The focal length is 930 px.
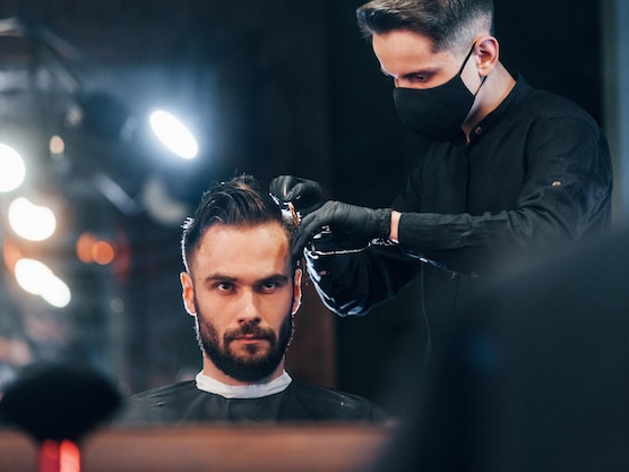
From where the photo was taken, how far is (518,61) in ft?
7.27

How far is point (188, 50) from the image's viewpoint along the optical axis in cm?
461

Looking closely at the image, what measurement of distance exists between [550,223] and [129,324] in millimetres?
5539

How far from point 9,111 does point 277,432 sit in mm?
4100

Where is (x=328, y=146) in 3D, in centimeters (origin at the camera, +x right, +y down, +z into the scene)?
(6, -35, 363)

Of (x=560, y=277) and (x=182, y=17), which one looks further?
(x=182, y=17)

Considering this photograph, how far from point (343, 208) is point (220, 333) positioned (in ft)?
1.65

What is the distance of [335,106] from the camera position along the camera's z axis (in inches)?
136

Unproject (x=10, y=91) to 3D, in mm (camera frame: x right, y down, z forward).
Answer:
(-1593, -760, 4918)

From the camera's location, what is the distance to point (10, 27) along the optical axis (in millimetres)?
4184

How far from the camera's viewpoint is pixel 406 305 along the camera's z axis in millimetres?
2300

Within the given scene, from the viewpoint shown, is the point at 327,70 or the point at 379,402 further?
the point at 327,70

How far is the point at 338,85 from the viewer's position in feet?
10.4

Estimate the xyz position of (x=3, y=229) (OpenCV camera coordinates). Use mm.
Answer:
(-1995, -44, 6026)

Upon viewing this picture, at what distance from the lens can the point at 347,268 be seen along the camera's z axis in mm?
2218

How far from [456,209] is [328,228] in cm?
31

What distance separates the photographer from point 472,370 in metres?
0.37

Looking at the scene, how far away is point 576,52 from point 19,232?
4264mm

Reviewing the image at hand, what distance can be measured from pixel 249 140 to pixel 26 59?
1.58 meters

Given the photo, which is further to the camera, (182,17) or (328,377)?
(182,17)

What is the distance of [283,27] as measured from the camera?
4.27 metres

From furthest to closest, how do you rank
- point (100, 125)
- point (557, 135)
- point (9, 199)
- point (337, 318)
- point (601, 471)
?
point (9, 199) → point (100, 125) → point (337, 318) → point (557, 135) → point (601, 471)

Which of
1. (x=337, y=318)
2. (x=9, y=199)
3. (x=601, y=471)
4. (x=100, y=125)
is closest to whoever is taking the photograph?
(x=601, y=471)
